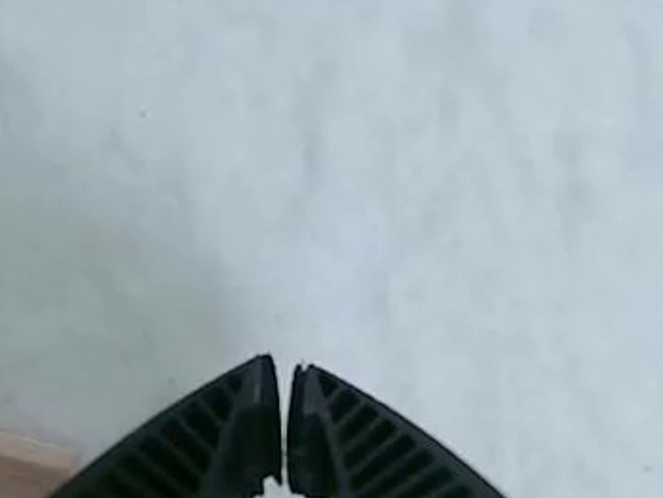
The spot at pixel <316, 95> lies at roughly 13.8 cm from the camera.
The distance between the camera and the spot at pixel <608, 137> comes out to 14.1 cm.
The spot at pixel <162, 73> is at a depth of 13.6 cm.
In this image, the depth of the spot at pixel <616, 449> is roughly 14.6 cm.
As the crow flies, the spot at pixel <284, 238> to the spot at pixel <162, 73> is 3.2 cm.
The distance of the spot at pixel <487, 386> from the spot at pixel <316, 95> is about 5.6 cm.
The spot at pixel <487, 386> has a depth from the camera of 14.4 cm.
